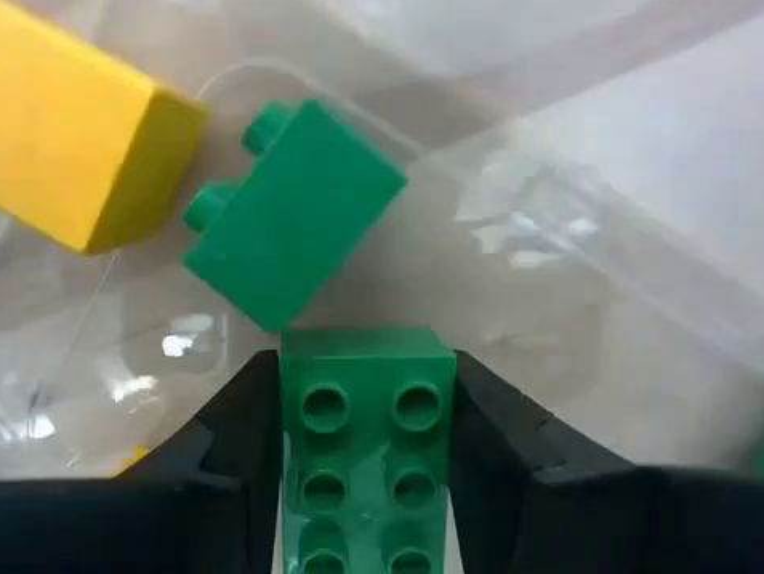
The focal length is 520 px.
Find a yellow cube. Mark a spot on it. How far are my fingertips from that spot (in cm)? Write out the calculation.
Where the fingertips would meet: pixel (354, 380), depth ≈ 11.0 cm
Yellow cube: pixel (66, 140), depth ≈ 7.7 cm
Ahead = object depth - fingertip depth = 7.7 - 11.0 = -3.3 cm
Right of the fingertips ≈ -4.6 cm
Down from the fingertips ≈ -4.1 cm
Total distance = √(ahead² + right² + down²) = √((-3.3)² + (-4.6)² + (-4.1)²) = 7.0 cm
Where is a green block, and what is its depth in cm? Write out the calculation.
Position in the image: (282, 220)
Edge pixels: (219, 291), (349, 128)
Size in pixels = √((349 - 219)² + (291 - 128)²) = 208 px
Real size ≈ 3.0 cm
Distance = focal length · real size / size in pixels = 520 · 3.0 / 208 = 7.5 cm
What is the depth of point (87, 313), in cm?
11.8
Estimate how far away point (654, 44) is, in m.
0.098
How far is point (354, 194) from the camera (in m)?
0.074
